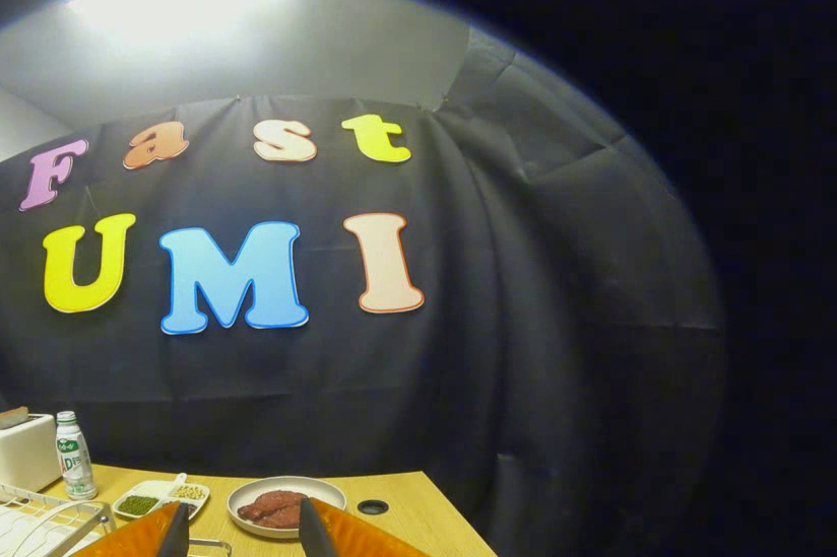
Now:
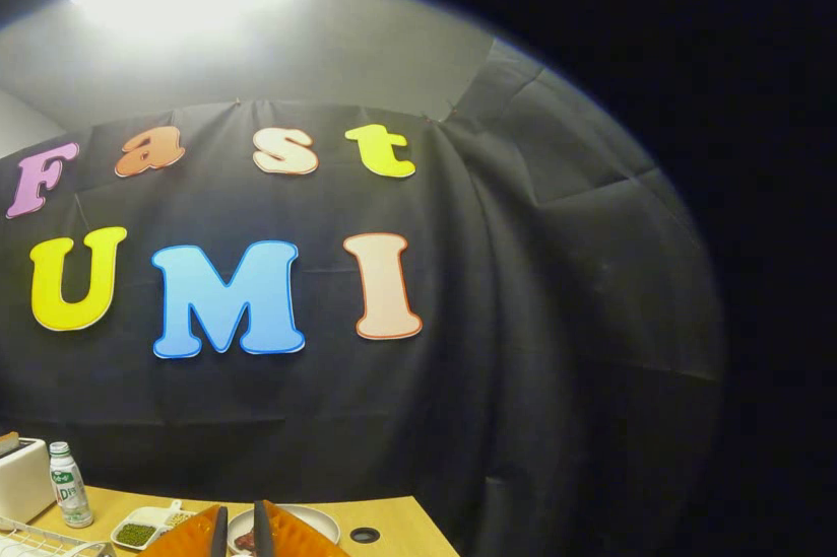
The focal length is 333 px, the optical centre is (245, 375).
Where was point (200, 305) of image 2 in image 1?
[206, 283]
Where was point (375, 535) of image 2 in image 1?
[384, 507]
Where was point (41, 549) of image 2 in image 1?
[36, 516]
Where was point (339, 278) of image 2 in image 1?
[340, 255]
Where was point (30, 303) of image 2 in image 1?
[43, 288]
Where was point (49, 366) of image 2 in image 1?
[60, 347]
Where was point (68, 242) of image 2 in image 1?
[79, 230]
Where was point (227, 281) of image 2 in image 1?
[231, 260]
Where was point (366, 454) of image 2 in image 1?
[373, 428]
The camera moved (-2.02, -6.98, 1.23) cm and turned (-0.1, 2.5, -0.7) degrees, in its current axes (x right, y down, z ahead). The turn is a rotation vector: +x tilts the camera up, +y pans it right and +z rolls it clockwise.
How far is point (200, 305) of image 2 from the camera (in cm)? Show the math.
Same point in image 1: (206, 283)
Lens distortion: too large to triangulate
Depth by eye ≈ 74.2 cm
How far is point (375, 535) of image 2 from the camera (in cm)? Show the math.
Same point in image 1: (384, 507)
Lens distortion: too large to triangulate
Depth by eye ≈ 50.2 cm
